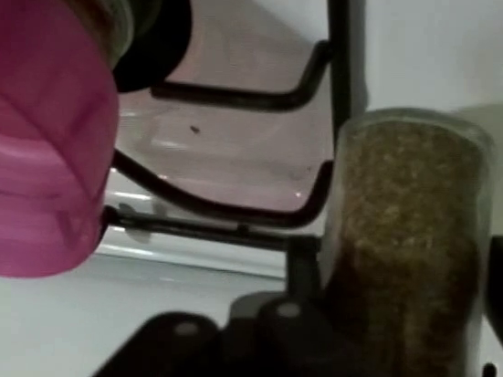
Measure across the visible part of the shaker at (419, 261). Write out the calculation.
True size: about 3.7 cm
Endpoints: (318, 254), (487, 267)
Apparent size = sqrt((487 - 318)^2 + (267 - 254)^2) = 169 px
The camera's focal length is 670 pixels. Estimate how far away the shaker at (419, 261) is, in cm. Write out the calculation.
Distance = focal length * true size / apparent size = 670 * 3.7 / 169 = 14.7 cm
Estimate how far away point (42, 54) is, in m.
0.161
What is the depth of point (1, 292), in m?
0.346
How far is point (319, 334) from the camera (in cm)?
11.5
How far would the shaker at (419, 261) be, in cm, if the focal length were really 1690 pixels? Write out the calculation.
Distance = focal length * true size / apparent size = 1690 * 3.7 / 169 = 37.0 cm
